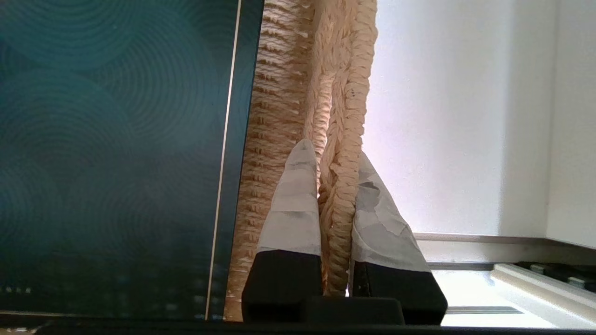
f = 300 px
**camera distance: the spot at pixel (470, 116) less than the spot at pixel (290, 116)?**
nope

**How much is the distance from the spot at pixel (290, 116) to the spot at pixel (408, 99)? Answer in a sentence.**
The direct distance between the spot at pixel (290, 116) and the spot at pixel (408, 99) works out to 5 inches.

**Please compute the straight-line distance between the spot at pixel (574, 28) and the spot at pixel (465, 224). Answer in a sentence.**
The direct distance between the spot at pixel (574, 28) and the spot at pixel (465, 224) works out to 8 inches.

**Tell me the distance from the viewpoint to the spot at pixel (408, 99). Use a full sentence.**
The distance from the camera to the spot at pixel (408, 99) comes out to 10 inches.

